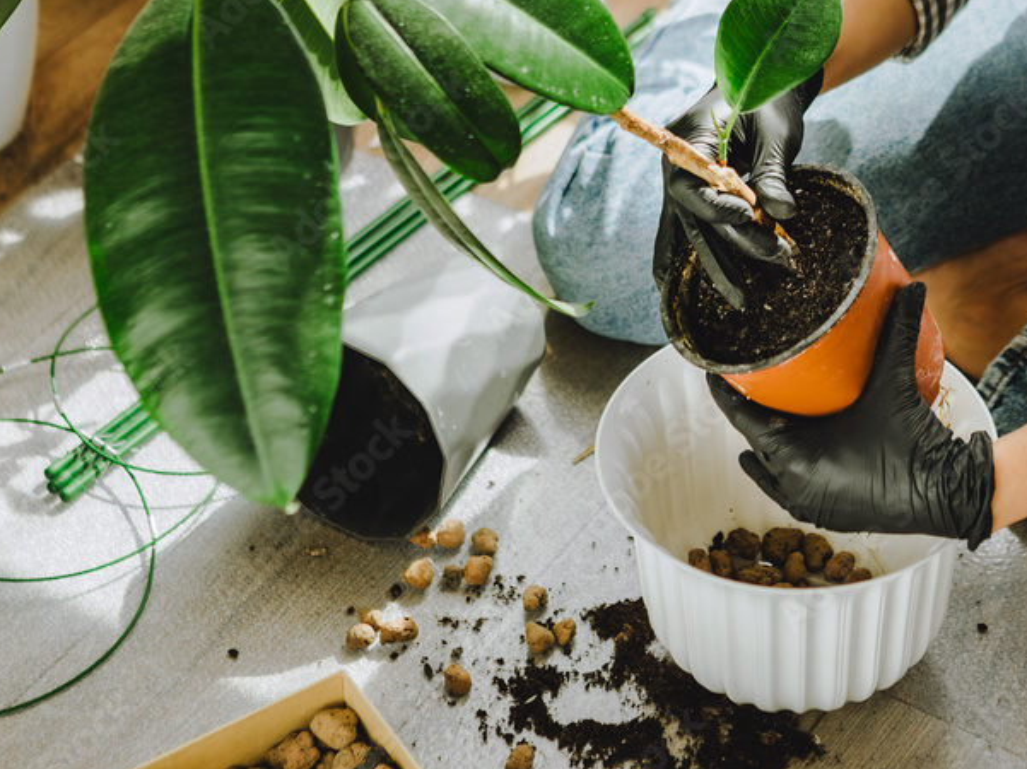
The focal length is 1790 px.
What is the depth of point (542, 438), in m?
1.309
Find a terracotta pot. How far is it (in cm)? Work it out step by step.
Pixel: (829, 344)
Endpoints: (703, 368), (925, 310)
Apparent size = √((925 − 703)² + (368 − 310)²) = 229 px
Real size ≈ 12.5 cm
Distance from the camera = focal length × real size ÷ apparent size = 1790 × 12.5 ÷ 229 = 97.7 cm
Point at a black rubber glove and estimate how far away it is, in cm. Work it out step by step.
Pixel: (874, 452)
Endpoints: (716, 404), (993, 475)
Apparent size = √((993 − 716)² + (475 − 404)²) = 286 px
Real size ≈ 16.2 cm
Distance from the camera = focal length × real size ÷ apparent size = 1790 × 16.2 ÷ 286 = 101.4 cm
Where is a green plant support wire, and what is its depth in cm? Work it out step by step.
Pixel: (357, 260)
Endpoints: (50, 491), (650, 24)
Apparent size = √((650 − 50)² + (491 − 24)²) = 760 px
Real size ≈ 55.1 cm
Distance from the camera = focal length × real size ÷ apparent size = 1790 × 55.1 ÷ 760 = 129.8 cm
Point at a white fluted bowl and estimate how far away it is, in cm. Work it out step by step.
Pixel: (740, 617)
Endpoints: (600, 422), (904, 672)
Apparent size = √((904 − 600)² + (672 − 422)²) = 394 px
Real size ≈ 23.6 cm
Distance from the camera = focal length × real size ÷ apparent size = 1790 × 23.6 ÷ 394 = 107.2 cm
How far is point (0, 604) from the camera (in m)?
1.201
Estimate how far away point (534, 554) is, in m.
1.233
